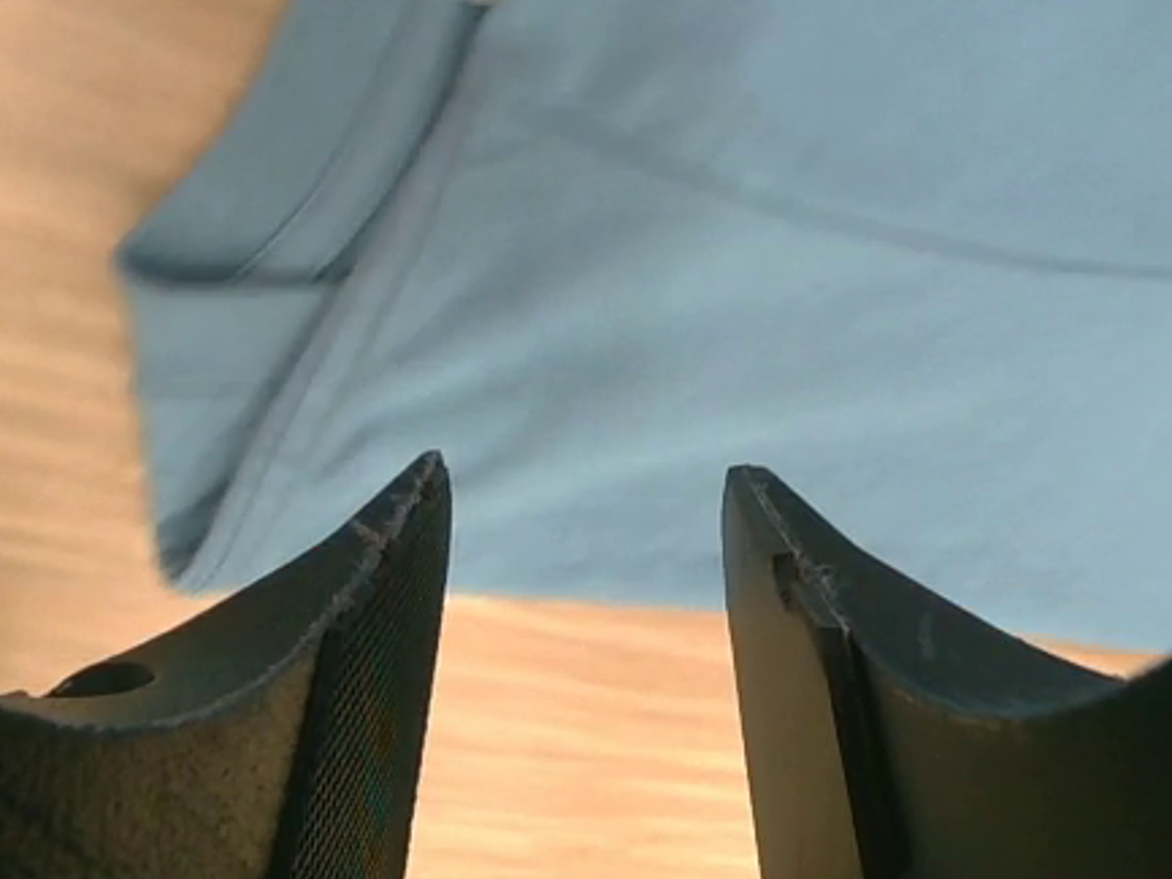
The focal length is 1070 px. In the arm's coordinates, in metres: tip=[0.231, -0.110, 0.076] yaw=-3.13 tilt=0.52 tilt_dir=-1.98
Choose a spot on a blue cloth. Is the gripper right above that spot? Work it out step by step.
Blue cloth: pixel (959, 136)
Spot straight below the gripper: (520, 325)
Error right in the picture ~ 0.088 m
Error up in the picture ~ 0.034 m
Picture right, in the arm's axes = (cos(yaw), sin(yaw)) = (cos(-3.13), sin(-3.13)) = (-1.000, -0.012)
Picture up, in the arm's axes = (-sin(yaw), cos(yaw)) = (0.012, -1.000)
Move = error right * picture right + error up * picture up = 0.088 * (-1.000, -0.012) + 0.034 * (0.012, -1.000) = (-0.088, -0.035) m
Target = tip + move = (0.231, -0.110) + (-0.088, -0.035) = (0.143, -0.145) m
Distance to move = sqrt((-0.088)**2 + (-0.035)**2) = 0.095 m
Lined up (within 0.02 m)? 0.095 >= 0.02, so no
